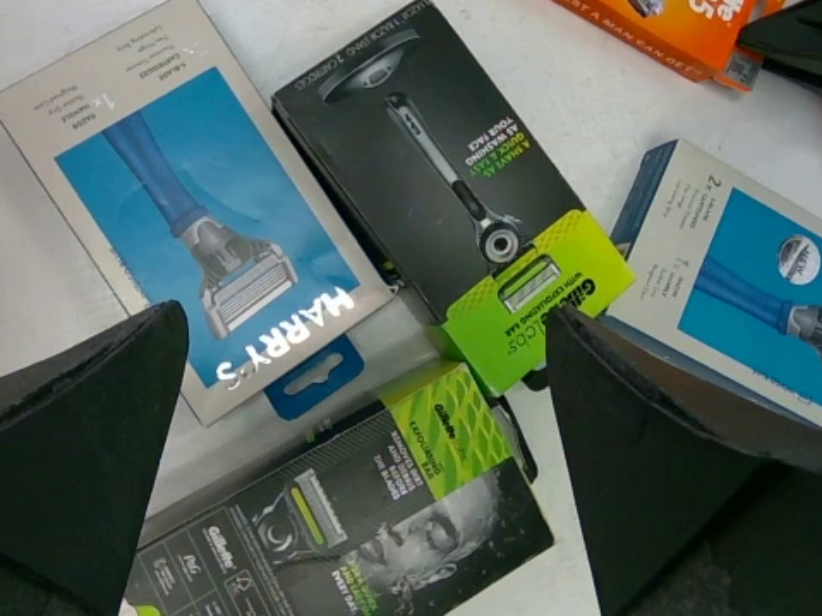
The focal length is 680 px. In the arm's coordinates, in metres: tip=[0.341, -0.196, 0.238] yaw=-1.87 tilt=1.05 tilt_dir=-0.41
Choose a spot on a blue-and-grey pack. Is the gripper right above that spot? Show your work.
Blue-and-grey pack: at (198, 251)
Spot straight below the gripper: (314, 331)
Error right in the picture ~ -0.057 m
Error up in the picture ~ 0.038 m
Picture right, in the arm's axes = (cos(yaw), sin(yaw)) = (cos(-1.87), sin(-1.87)) = (-0.295, -0.956)
Picture up, in the arm's axes = (-sin(yaw), cos(yaw)) = (0.956, -0.295)
Move = error right * picture right + error up * picture up = -0.057 * (-0.295, -0.956) + 0.038 * (0.956, -0.295) = (0.053, 0.043) m
New position = tip + move = (0.341, -0.196) + (0.053, 0.043) = (0.394, -0.153) m
Distance to move = sqrt(0.053**2 + 0.043**2) = 0.068 m
Lined up (within 0.02 m)? 0.068 >= 0.02, so no
